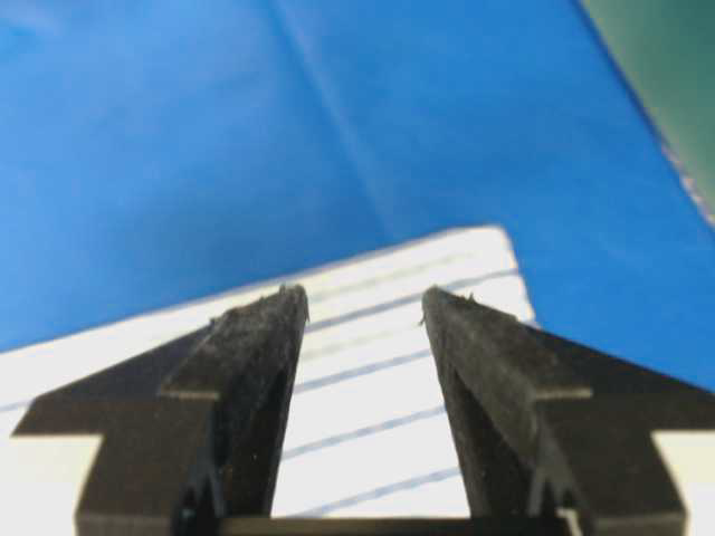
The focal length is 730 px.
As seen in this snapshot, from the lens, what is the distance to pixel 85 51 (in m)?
0.40

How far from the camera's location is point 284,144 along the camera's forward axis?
0.38 m

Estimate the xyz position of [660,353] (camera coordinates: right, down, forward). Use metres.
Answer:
(0.148, 0.036, 0.350)

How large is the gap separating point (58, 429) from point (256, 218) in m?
0.29

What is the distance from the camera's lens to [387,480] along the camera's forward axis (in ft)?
1.05

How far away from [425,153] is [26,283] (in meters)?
0.21

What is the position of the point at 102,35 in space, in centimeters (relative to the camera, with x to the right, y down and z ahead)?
(-14.0, -13.6, 40.5)

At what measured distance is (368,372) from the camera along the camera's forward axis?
339 millimetres

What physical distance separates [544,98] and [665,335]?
0.476ft

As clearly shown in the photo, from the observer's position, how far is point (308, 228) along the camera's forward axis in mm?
366

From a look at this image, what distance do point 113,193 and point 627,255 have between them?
0.863ft

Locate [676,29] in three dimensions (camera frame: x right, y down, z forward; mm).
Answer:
(193, -149, 434)

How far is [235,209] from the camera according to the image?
1.208 ft

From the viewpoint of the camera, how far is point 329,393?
334 mm

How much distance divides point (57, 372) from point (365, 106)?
0.680ft

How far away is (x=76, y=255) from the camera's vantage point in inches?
13.96

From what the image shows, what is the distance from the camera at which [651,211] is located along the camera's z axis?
1.250 feet

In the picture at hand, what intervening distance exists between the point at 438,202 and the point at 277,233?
0.09 meters
